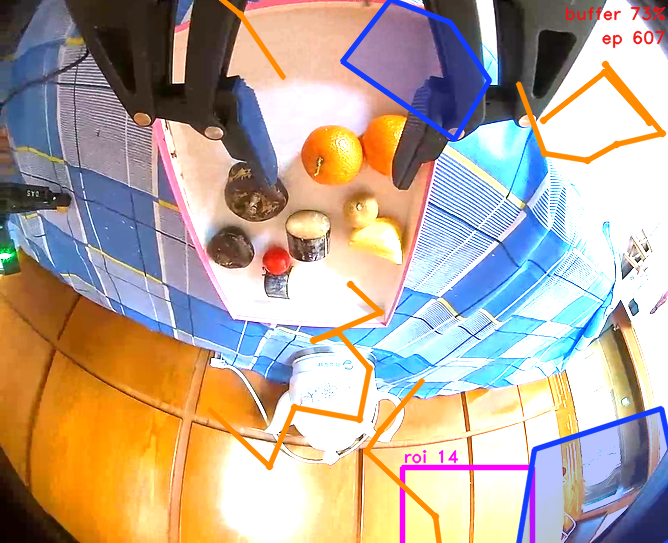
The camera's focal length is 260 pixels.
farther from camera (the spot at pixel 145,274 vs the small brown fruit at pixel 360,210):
the spot at pixel 145,274
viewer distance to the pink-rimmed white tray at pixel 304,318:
29 centimeters
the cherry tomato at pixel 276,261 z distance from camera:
23 centimeters
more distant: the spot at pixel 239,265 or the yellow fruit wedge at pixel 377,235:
the spot at pixel 239,265
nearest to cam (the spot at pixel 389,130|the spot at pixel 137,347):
the spot at pixel 389,130
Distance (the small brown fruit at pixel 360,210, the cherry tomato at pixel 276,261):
10 centimeters
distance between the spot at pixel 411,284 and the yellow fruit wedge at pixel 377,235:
11 centimeters
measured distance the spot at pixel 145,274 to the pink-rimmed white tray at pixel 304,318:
25 centimeters
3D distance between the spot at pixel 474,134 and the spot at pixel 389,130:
8 centimeters
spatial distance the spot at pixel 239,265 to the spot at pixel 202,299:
15 centimeters
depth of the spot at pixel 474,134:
16 centimeters
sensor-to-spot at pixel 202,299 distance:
33 centimeters
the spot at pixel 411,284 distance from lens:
28 centimeters
